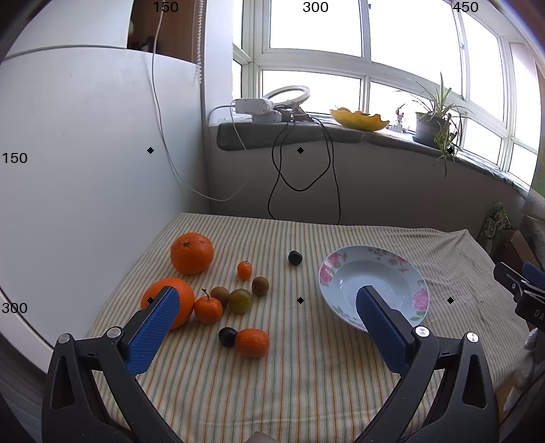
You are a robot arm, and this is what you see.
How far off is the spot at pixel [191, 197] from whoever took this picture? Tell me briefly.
0.549 m or so.

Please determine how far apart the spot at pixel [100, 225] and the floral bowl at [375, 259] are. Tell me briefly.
Estimated: 0.446 m.

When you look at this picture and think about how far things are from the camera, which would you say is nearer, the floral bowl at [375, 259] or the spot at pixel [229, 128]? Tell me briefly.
The floral bowl at [375, 259] is closer.

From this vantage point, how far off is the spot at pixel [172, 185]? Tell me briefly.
0.449 m or so.

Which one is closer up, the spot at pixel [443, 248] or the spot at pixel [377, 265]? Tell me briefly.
That's the spot at pixel [377, 265].

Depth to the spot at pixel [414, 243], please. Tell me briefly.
That's 0.383 m.

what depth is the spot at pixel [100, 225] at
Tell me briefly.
Around 0.243 m.

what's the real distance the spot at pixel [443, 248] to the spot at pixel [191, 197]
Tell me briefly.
About 0.665 m apart.

